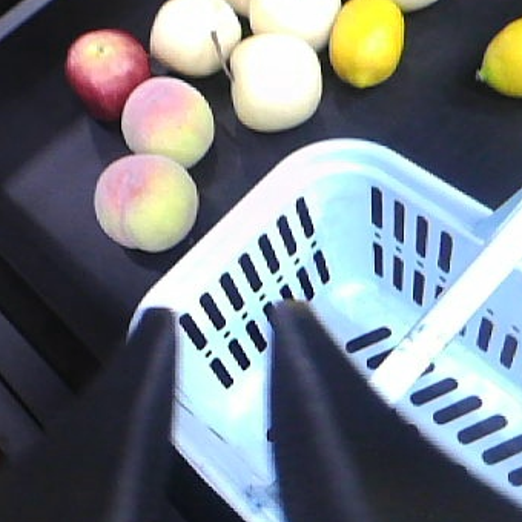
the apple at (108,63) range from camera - 65 cm
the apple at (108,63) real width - 7 cm
